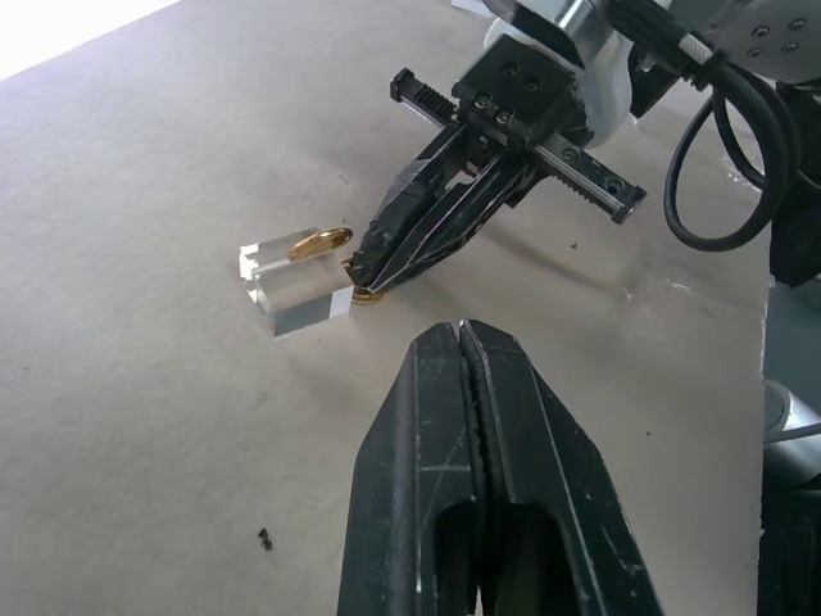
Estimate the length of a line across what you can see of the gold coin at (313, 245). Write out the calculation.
Real span ~ 2.4 cm
Opposite edges: (289, 253), (352, 233)
Span in pixels = sqrt((352 - 289)**2 + (253 - 233)**2) = 66 px
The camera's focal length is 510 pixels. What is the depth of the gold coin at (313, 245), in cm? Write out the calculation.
Depth = focal length * real span / span in pixels = 510 * 2.4 / 66 = 18.5 cm
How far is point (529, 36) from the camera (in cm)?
16.8
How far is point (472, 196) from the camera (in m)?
0.18
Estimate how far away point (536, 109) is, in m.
0.17
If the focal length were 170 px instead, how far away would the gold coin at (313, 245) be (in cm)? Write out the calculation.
Depth = focal length * real span / span in pixels = 170 * 2.4 / 66 = 6.2 cm
